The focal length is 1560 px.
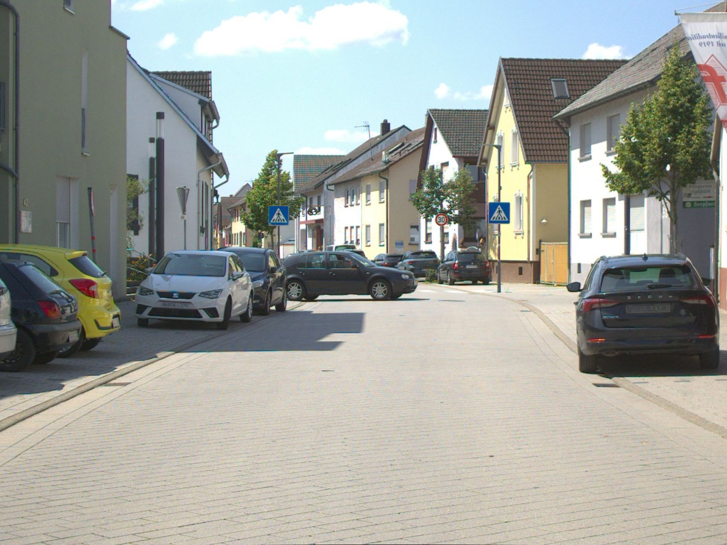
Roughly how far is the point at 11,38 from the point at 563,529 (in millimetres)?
23352

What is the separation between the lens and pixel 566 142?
6602 cm

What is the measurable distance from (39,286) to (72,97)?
14.6m

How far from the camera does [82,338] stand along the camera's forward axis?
19.3 metres

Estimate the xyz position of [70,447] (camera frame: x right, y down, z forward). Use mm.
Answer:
(-2215, 1315, 11790)

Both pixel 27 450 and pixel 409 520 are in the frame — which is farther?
pixel 27 450

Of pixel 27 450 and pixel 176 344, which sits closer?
pixel 27 450

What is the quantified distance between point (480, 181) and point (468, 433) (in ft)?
197

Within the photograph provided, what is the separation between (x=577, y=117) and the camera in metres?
60.9

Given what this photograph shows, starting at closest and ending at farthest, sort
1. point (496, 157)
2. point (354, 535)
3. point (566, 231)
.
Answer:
point (354, 535)
point (566, 231)
point (496, 157)

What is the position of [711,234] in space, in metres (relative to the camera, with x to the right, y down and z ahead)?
(10.74, -1.17, 47.94)

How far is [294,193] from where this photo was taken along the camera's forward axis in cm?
6632

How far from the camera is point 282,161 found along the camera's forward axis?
66.2m

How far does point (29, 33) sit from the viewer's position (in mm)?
29916

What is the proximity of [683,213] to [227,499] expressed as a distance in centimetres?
3413

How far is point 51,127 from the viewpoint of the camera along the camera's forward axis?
103 feet

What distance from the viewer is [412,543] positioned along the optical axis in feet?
25.6

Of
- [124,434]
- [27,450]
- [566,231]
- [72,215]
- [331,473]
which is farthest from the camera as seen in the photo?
[566,231]

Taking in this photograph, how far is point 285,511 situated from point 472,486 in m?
1.39

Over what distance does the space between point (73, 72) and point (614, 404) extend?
2023 cm

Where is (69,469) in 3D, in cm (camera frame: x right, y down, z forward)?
(-198, 132, 1053)

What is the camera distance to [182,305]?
28.5 metres

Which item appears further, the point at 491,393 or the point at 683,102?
the point at 683,102
